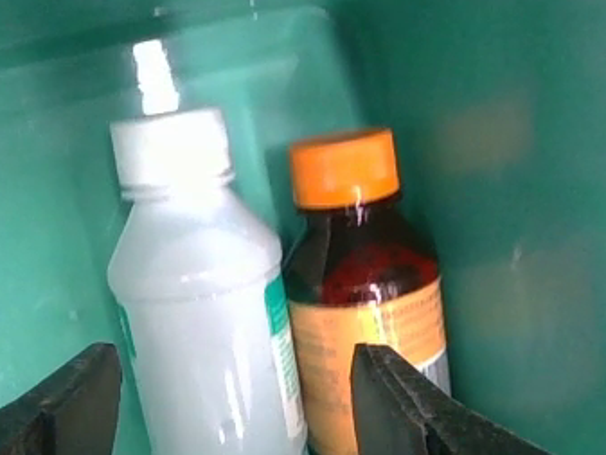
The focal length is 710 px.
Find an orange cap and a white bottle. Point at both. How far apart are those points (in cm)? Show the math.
Orange cap: pixel (344, 169), depth: about 17.8 cm
White bottle: pixel (202, 346), depth: about 17.8 cm
Offset in the image plane: about 5.7 cm
Depth offset = 17.8 - 17.8 = 0.0 cm
Total distance = sqrt(offset in the image plane^2 + depth offset^2) = sqrt(5.7^2 + 0.0^2) = 5.7 cm
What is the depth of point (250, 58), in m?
0.201
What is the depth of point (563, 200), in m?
0.136
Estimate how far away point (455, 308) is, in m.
0.193
